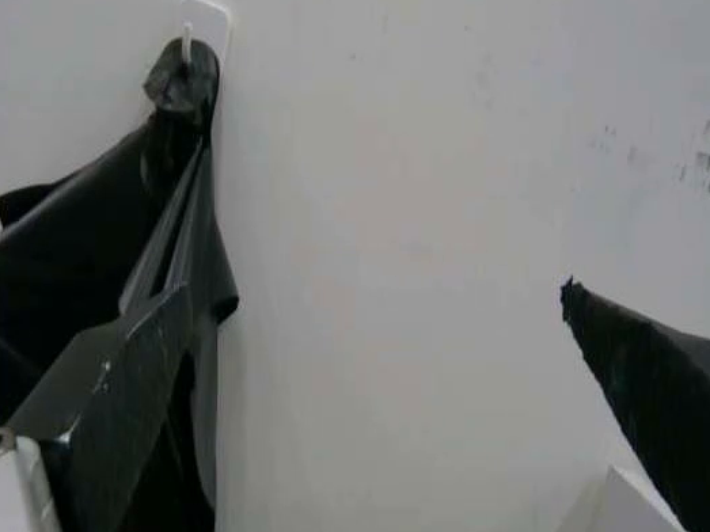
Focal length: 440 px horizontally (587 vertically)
Quick one: depth of the surface at 342,94? A rough figure will do.
43 centimetres
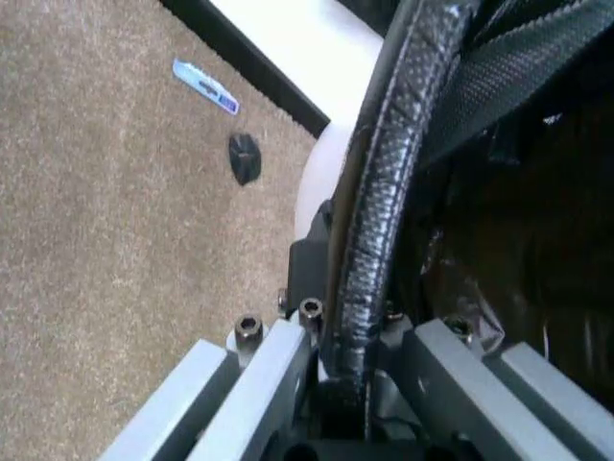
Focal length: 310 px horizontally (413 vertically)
Quick one: depth of the surface at 20,175? A rough figure will do.
30 centimetres
